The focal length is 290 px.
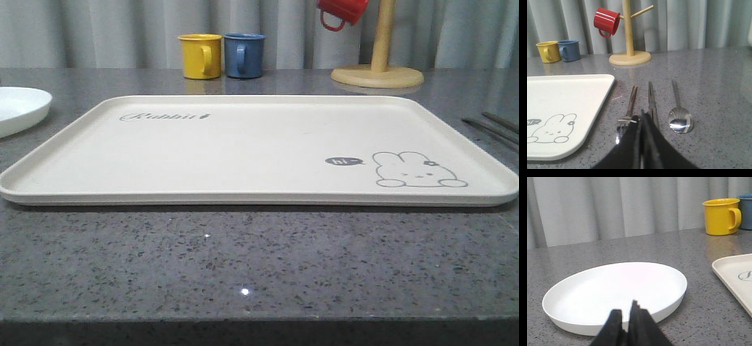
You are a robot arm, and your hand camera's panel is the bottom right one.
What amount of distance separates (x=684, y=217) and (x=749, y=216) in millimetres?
152

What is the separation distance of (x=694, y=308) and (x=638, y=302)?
0.236 feet

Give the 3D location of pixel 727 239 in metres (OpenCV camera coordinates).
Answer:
(0.179, -0.046, 0.599)

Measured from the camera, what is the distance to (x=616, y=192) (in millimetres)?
694

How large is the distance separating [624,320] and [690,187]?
1.492 feet

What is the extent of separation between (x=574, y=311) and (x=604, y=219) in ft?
1.26

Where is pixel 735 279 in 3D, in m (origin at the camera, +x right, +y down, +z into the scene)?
(0.129, 0.025, 0.397)

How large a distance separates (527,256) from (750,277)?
492mm

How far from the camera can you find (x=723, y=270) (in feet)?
1.42

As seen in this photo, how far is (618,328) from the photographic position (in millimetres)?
104

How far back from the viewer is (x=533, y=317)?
1.209 feet

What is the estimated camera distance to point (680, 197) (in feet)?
2.30

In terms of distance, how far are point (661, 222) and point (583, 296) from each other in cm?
37.2

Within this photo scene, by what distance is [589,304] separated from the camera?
1.259 ft

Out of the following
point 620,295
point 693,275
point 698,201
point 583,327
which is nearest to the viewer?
point 583,327

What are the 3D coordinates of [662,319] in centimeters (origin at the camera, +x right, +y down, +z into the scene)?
(2.6, 6.4, 32.2)

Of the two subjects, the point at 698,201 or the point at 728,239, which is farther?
the point at 698,201

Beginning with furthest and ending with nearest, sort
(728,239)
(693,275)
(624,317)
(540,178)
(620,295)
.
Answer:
(540,178)
(728,239)
(693,275)
(620,295)
(624,317)

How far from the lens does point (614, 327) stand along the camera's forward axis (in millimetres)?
104

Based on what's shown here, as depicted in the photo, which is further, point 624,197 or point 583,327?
point 624,197

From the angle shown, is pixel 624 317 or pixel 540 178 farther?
pixel 540 178

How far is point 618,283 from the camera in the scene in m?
0.44

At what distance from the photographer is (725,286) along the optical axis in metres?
0.39
